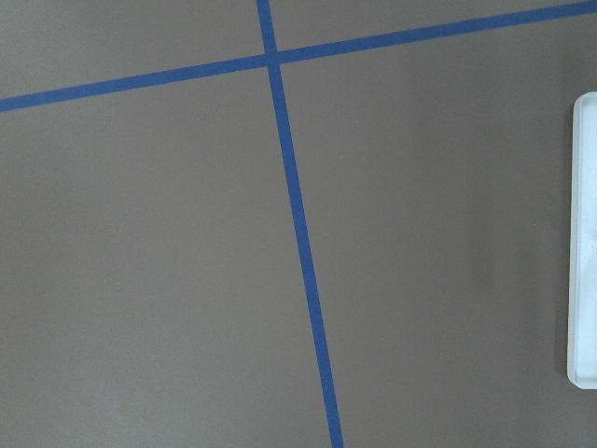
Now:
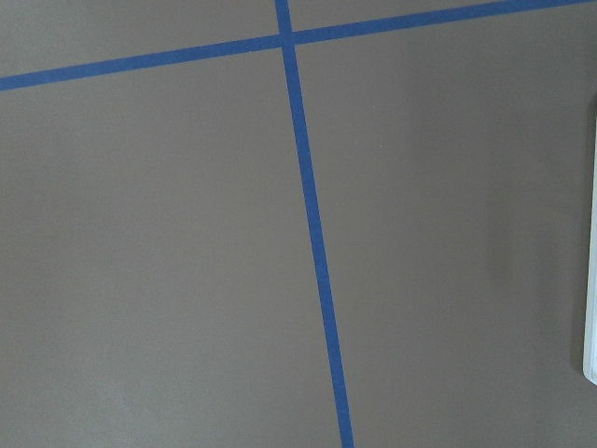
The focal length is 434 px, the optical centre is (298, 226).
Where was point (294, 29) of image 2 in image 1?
[279, 49]
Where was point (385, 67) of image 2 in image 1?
[367, 83]
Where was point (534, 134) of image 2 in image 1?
[512, 145]
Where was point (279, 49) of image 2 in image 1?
[264, 69]
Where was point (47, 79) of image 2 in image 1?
[42, 100]
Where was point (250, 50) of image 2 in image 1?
[237, 70]
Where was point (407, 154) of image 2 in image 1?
[389, 166]
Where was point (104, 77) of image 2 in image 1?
[97, 97]
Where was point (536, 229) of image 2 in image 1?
[517, 235]
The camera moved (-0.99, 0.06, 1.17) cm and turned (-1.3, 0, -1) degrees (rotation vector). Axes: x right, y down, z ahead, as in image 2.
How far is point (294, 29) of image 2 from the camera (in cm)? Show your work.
Same point in image 1: (279, 49)
Lens distortion: small
With the camera's turn undone = (279, 49) rotated by (1.3, 0, 1) degrees = (282, 37)
Disparity in x = 282 - 294 = -12 px
Pixels from centre = 282 - 298 = -16 px
Depth = (focal length × move right - pixels from centre × move ahead) / disparity = (434 × (-0.99) - (-16) × 1.17) / (-12) = (-429.66 - (-18.72)) / (-12) = -410.94 / (-12) = 34.2 cm
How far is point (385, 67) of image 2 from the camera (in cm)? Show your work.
Same point in image 1: (367, 83)
Lens distortion: small
With the camera's turn undone = (367, 83) rotated by (1.3, 0, 1) degrees = (370, 73)
Disparity in x = 370 - 385 = -15 px
Pixels from centre = 370 - 298 = 72 px
Depth = (focal length × move right - pixels from centre × move ahead) / disparity = (434 × (-0.99) - 72 × 1.17) / (-15) = (-429.66 - 84.24) / (-15) = -513.9 / (-15) = 34.3 cm
